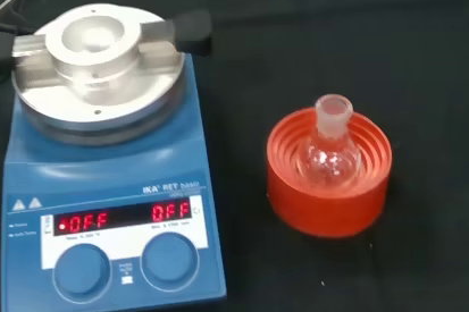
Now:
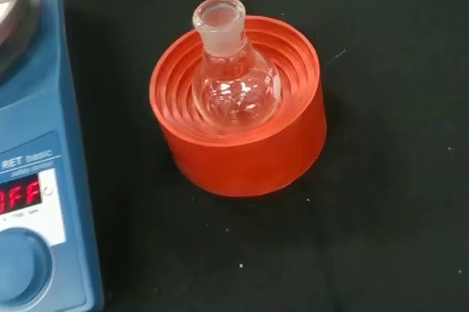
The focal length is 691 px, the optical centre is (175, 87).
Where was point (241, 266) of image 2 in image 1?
[322, 283]
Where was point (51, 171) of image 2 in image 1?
[199, 197]
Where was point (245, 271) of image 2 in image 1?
[325, 287]
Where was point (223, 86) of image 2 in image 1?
[322, 156]
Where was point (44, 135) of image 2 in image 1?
[194, 171]
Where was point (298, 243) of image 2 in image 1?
[362, 274]
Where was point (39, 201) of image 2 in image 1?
[189, 216]
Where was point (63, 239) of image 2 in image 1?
[206, 245]
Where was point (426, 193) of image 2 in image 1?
[453, 252]
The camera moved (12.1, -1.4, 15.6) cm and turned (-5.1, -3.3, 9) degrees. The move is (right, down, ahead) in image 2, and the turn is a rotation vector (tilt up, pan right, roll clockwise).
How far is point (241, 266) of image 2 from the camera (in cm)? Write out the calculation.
In image 1: (322, 283)
Lens distortion: small
With the camera's turn undone = (322, 283) rotated by (5.1, 3.3, -9) degrees = (385, 193)
Parallax in x = 385 − 241 = 144 px
Pixels from centre = 385 − 175 = 210 px
Depth = (focal length × move right − pixels from centre × move ahead) / parallax = (691 × 12.1 − 210 × 15.6) / 144 = (8361.1 − 3276) / 144 = 5085.1 / 144 = 35.3 cm
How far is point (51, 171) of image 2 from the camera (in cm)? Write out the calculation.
In image 1: (199, 197)
Lens distortion: small
With the camera's turn undone = (199, 197) rotated by (5.1, 3.3, -9) degrees = (250, 127)
Parallax in x = 250 − 51 = 199 px
Pixels from centre = 250 − 175 = 75 px
Depth = (focal length × move right − pixels from centre × move ahead) / parallax = (691 × 12.1 − 75 × 15.6) / 199 = (8361.1 − 1170) / 199 = 7191.1 / 199 = 36.1 cm
